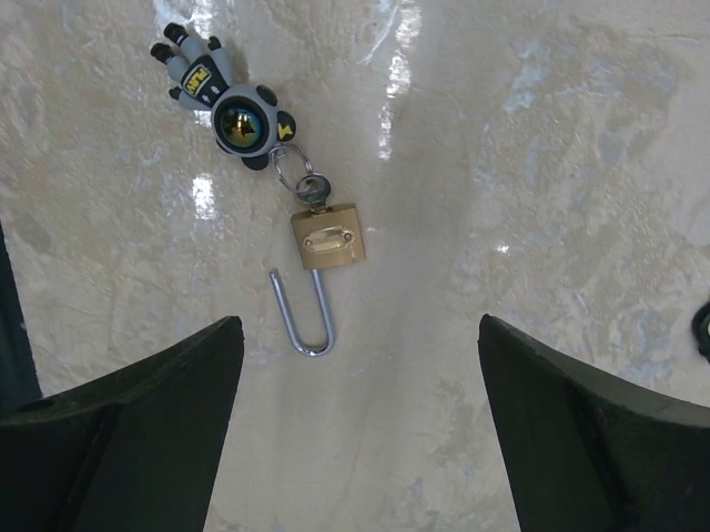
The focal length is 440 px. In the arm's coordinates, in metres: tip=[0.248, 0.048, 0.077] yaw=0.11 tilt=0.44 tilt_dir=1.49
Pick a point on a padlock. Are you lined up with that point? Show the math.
Padlock: at (328, 233)
Going straight down, the gripper lands at: (349, 255)
Gap right in the picture ≈ -0.009 m
Gap up in the picture ≈ 0.010 m
Picture right, in the arm's axes = (cos(yaw), sin(yaw)) = (cos(0.11), sin(0.11)) = (0.994, 0.110)
Picture up, in the arm's axes = (-sin(yaw), cos(yaw)) = (-0.110, 0.994)
Move = gap right × picture right + gap up × picture up = -0.009 × (0.994, 0.110) + 0.010 × (-0.110, 0.994) = (-0.010, 0.009) m
Goal = tip + move = (0.248, 0.048) + (-0.010, 0.009) = (0.238, 0.057) m
Distance to move = √((-0.010)² + 0.009²) = 0.013 m
Lined up (within 0.02 m)? 0.013 < 0.02, so yes
